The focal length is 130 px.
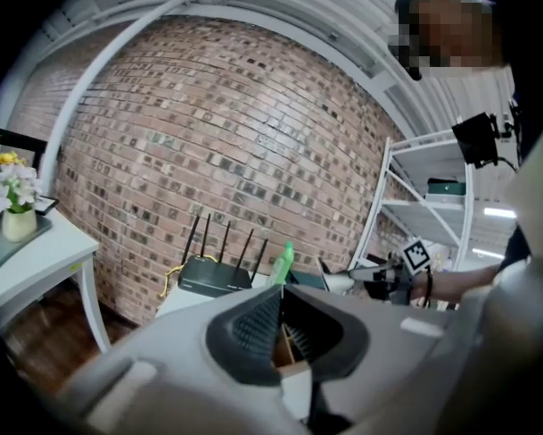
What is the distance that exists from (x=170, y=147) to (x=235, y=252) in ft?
1.928

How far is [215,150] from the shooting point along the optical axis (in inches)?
21.92

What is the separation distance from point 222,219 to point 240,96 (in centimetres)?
63.6

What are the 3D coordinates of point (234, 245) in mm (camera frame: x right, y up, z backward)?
(-180, -133, -626)

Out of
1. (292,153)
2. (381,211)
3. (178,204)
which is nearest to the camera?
(178,204)

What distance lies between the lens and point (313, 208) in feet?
2.331

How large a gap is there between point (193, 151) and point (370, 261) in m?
1.151

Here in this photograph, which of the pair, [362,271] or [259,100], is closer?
[362,271]

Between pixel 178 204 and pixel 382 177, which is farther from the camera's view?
pixel 382 177

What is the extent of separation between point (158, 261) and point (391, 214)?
1528 millimetres

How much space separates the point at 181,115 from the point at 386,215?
1.493 m

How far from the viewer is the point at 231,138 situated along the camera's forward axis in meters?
0.568

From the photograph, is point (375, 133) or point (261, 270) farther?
point (375, 133)

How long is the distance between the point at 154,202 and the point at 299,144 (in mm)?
767

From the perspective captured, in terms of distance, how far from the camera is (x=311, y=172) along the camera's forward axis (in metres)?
0.686

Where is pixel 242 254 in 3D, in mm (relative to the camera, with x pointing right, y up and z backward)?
(-126, -162, -575)

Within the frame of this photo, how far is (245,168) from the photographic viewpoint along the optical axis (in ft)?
1.974

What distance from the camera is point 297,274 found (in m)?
0.672

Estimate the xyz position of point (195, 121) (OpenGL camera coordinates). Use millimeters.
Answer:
(-360, 457, -511)

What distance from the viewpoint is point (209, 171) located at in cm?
56.3

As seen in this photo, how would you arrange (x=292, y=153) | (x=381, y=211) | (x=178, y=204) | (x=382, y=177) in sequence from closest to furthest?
(x=178, y=204)
(x=292, y=153)
(x=382, y=177)
(x=381, y=211)

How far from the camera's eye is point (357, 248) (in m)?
0.777

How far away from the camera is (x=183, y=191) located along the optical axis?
1.775ft
